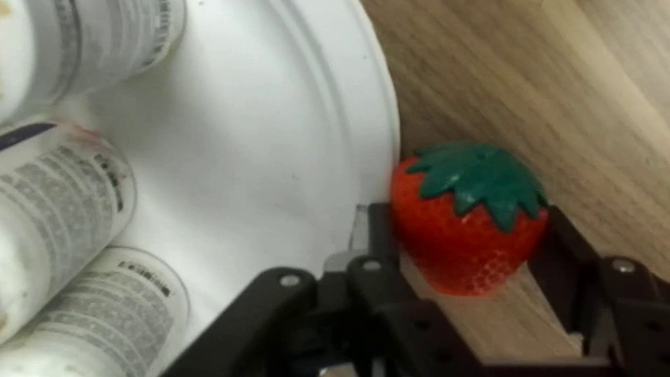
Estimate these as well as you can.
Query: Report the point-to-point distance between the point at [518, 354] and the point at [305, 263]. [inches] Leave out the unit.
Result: 3.5
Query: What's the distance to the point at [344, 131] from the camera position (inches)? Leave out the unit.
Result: 6.4
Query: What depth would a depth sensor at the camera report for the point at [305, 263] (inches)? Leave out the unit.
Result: 7.5
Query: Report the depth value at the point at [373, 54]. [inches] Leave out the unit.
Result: 5.8
